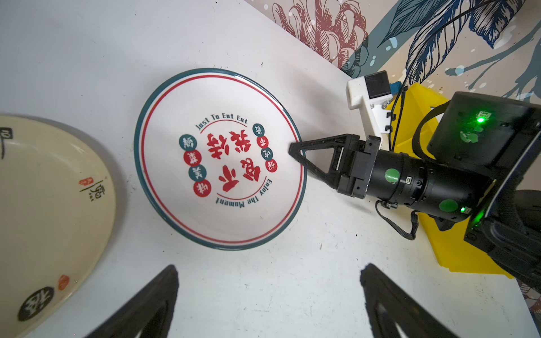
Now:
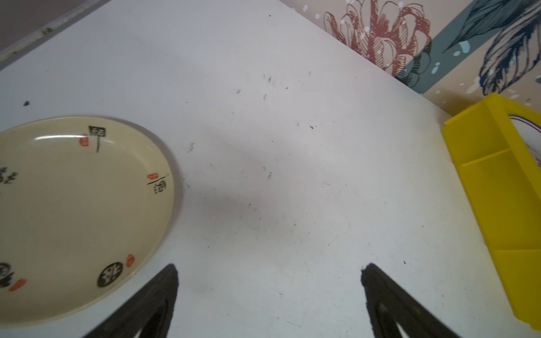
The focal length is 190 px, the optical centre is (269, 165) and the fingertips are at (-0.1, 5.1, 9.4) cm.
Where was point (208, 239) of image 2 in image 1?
[162, 243]
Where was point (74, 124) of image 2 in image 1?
out of view
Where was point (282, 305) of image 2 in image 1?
[248, 295]
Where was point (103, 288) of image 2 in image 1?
[27, 321]
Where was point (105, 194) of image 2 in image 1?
[21, 209]
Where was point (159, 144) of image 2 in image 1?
[92, 144]
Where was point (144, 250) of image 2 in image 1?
[81, 267]
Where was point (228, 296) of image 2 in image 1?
[191, 297]
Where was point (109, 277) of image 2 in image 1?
[34, 307]
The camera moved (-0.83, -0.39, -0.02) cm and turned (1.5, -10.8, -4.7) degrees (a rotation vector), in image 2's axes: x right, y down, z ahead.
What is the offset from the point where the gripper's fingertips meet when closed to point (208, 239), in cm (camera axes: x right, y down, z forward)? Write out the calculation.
Same point in image 1: (162, 243)
Lens distortion: small
With the camera's turn undone = (162, 243) rotated by (-1.5, 10.8, 4.7) degrees = (199, 235)
Shift in x = 199 - 208 = -9 px, too small to triangulate
Depth by eye ~ 18.7 cm
Right of the camera ~ -6.0 cm
Down from the camera ~ 6.8 cm
From the fingertips = (right, down, depth) - fingertips = (-6.0, 6.8, 18.7) - (-0.1, 5.1, 9.4) = (-5.9, 1.7, 9.3) cm
Would the fingertips close on that exact spot? no
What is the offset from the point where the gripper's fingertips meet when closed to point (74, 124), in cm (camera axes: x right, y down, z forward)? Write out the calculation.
Same point in image 1: out of view, so can't triangulate
Depth by eye ~ 17.5 cm
Right of the camera ~ -18.0 cm
Down from the camera ~ -3.5 cm
From the fingertips = (right, down, depth) - fingertips = (-18.0, -3.5, 17.5) - (-0.1, 5.1, 9.4) = (-17.9, -8.6, 8.1) cm
Would the fingertips close on that exact spot? no
